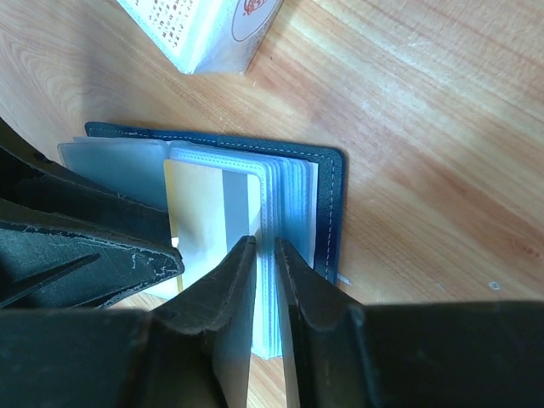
Q: How far is it from point (235,250) over to point (375,105) (cm)? Reply in plain English.
A: My estimate is 6.6 cm.
Q: From the camera's point of view, is point (119,141) or point (375,105) farther away? Reply in plain English.
A: It would be point (119,141).
Q: Estimate how far from the lens point (261,363) is. Measure in cm. Reply in plain English.
A: Somewhere near 19.8 cm.
Q: Say the depth of point (213,75). Measure in cm. Reply in plain English.
A: 15.2 cm, roughly.
